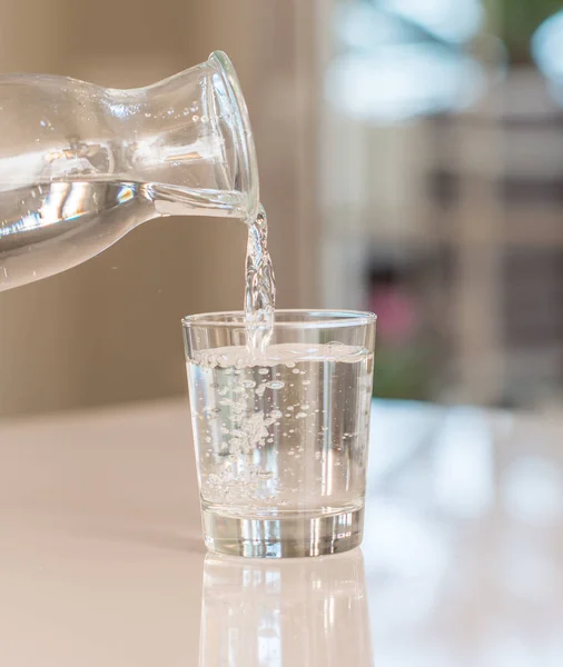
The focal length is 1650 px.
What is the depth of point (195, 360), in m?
0.634
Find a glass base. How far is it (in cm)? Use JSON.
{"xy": [283, 535], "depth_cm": 62.0}
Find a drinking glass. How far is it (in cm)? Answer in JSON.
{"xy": [280, 430], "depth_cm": 61.7}
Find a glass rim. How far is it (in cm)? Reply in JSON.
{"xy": [290, 324], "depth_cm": 62.1}
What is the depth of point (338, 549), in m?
0.629
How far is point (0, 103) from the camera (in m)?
0.632
